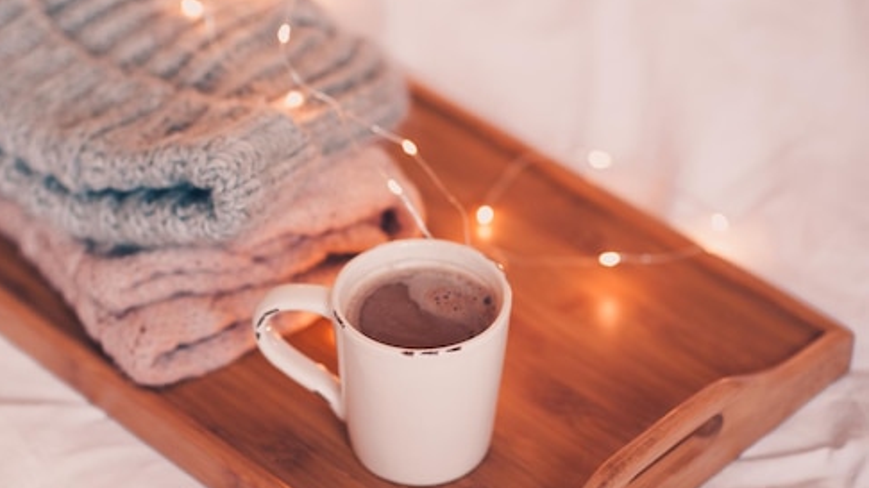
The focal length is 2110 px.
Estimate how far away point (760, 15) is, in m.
1.191
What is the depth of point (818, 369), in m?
1.053
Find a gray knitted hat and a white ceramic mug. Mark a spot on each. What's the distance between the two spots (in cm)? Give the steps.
Gray knitted hat: pixel (149, 95), depth ≈ 108.5 cm
White ceramic mug: pixel (401, 381), depth ≈ 94.6 cm
Difference across the image ≈ 18.5 cm
Depth difference = 108.5 - 94.6 = 13.9 cm
Distance = √(difference across the image² + depth difference²) = √(18.5² + 13.9²) = 23.1 cm
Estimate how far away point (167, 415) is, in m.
1.024
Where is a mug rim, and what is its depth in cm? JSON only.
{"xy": [421, 245], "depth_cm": 99.5}
